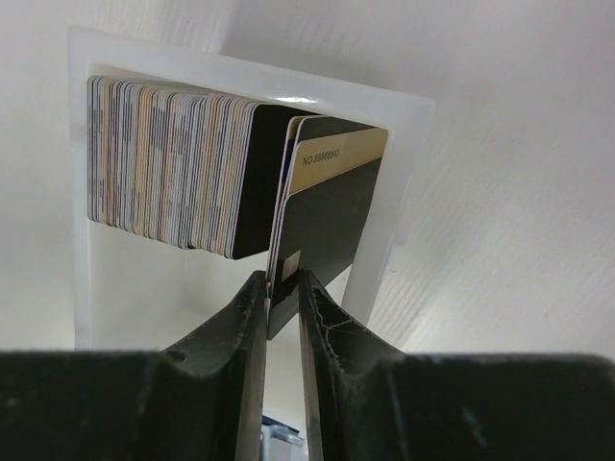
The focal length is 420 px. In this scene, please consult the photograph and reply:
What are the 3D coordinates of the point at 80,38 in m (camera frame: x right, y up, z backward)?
(-0.117, 0.098, -0.206)

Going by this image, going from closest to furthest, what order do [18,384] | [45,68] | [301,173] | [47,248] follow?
[18,384] < [301,173] < [45,68] < [47,248]

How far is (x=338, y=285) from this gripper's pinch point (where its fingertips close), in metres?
0.076

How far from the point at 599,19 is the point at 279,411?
0.256m

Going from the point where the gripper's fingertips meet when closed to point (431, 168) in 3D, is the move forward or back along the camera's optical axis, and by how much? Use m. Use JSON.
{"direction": "forward", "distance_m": 0.042}

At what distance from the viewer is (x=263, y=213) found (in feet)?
0.456

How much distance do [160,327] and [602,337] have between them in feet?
0.803

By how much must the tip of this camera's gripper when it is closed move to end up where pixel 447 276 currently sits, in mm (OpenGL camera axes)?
(77, -5, -57)

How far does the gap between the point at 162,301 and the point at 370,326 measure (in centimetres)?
13.1

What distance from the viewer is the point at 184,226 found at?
0.140m

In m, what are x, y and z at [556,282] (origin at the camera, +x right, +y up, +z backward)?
(0.113, -0.024, -0.194)

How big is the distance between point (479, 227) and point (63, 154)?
0.235 metres

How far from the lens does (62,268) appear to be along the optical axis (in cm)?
27.5

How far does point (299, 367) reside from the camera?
9.84 inches

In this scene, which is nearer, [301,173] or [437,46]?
[301,173]

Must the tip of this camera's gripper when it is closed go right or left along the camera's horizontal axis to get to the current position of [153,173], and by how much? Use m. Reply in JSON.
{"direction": "left", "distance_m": 0.042}

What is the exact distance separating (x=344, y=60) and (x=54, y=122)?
0.569 feet

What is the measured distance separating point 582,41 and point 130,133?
6.66 inches

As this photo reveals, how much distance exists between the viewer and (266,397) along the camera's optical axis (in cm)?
26.5

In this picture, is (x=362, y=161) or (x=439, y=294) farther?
(x=439, y=294)

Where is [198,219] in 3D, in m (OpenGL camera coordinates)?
(-0.037, 0.004, -0.138)

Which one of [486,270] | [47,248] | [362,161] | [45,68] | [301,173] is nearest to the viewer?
[301,173]

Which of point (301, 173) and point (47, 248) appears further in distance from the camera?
point (47, 248)

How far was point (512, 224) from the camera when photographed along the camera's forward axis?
0.624 feet

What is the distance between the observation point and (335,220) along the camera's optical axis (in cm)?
15.6

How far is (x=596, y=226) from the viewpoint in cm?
18.2

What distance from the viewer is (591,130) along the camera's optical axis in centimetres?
17.0
